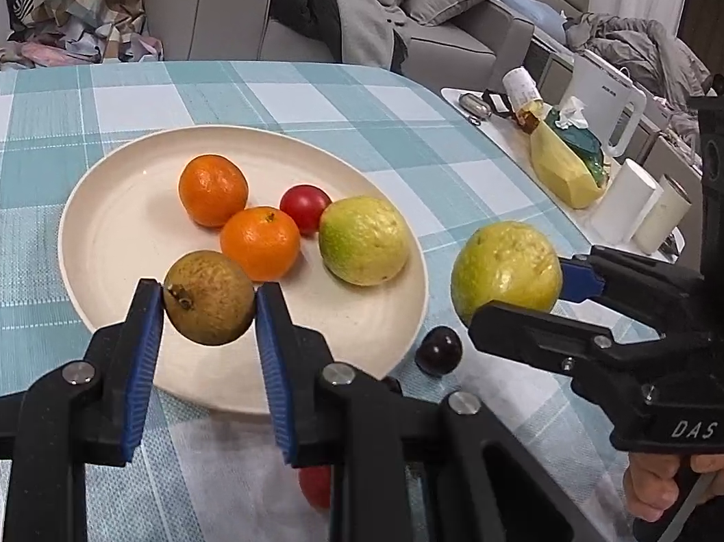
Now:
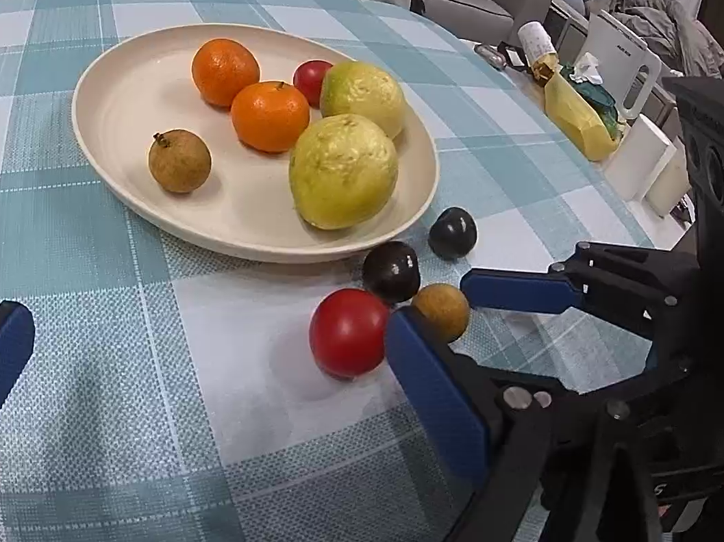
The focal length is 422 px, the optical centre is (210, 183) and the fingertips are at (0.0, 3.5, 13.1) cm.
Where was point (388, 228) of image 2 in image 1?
[381, 368]
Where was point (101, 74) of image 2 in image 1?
[88, 193]
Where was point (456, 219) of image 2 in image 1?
[442, 339]
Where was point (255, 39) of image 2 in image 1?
[242, 142]
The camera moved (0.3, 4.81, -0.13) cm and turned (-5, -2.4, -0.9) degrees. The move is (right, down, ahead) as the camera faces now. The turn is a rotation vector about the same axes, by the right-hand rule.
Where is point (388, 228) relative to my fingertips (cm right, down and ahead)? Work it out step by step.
In image 1: (381, 368)
Lens distortion: too large to triangulate
Estimated depth ≈ 18.1 cm
Right of the camera ≈ 8.2 cm
Down from the camera ≈ 2.1 cm
Offset = (right, down, depth) - fingertips = (8.2, 2.1, 18.1) - (0.0, 3.5, 13.1) = (8.2, -1.4, 5.0) cm
Between the fingers? no
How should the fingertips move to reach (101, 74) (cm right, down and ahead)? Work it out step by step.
In image 1: (88, 193)
Lens distortion: too large to triangulate
Estimated depth ≈ 22.7 cm
Right of the camera ≈ -6.1 cm
Down from the camera ≈ -6.2 cm
Offset = (right, down, depth) - fingertips = (-6.1, -6.2, 22.7) - (0.0, 3.5, 13.1) = (-6.1, -9.7, 9.6) cm
Between the fingers? no
